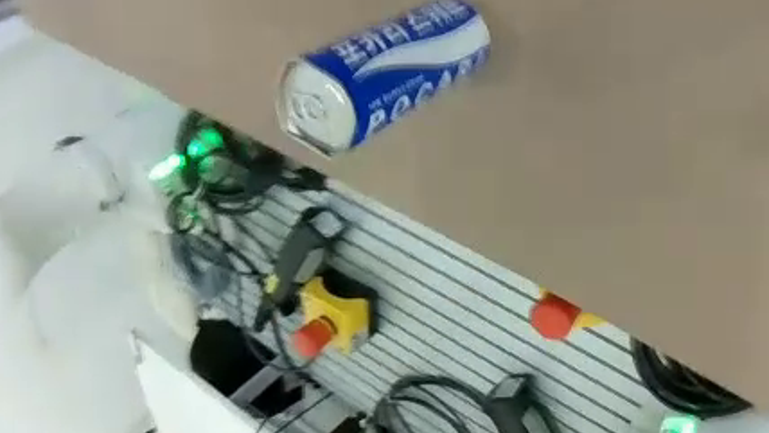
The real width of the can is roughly 47 mm.
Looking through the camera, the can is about 282 mm away.
